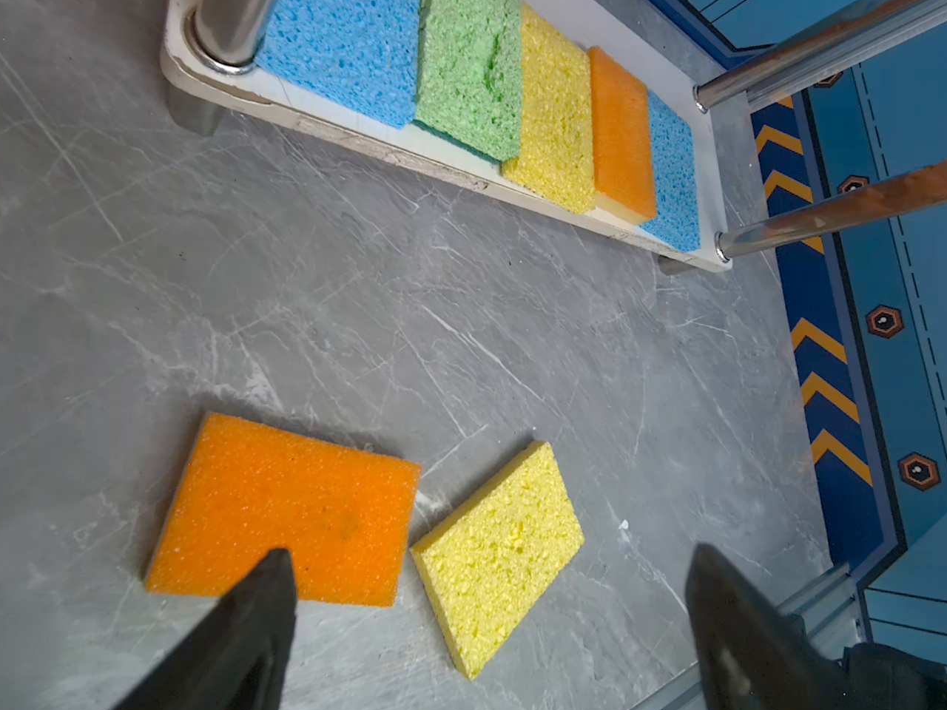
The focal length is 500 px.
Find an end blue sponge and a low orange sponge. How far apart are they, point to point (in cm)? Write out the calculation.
End blue sponge: pixel (675, 178), depth ≈ 43.3 cm
Low orange sponge: pixel (622, 137), depth ≈ 38.0 cm
Offset across the image ≈ 6.3 cm
Depth offset = 43.3 - 38.0 = 5.3 cm
Straight-line distance = √(offset across the image² + depth offset²) = √(6.3² + 5.3²) = 8.2 cm
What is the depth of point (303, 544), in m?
0.238
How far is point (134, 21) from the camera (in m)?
0.253
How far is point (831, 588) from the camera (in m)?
0.672
